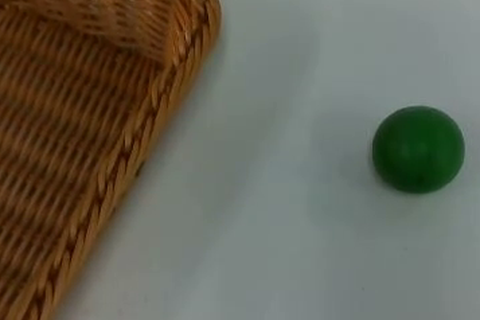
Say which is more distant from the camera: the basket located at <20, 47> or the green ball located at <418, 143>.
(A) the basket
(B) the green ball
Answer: A
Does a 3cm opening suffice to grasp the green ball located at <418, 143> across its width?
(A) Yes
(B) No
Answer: B
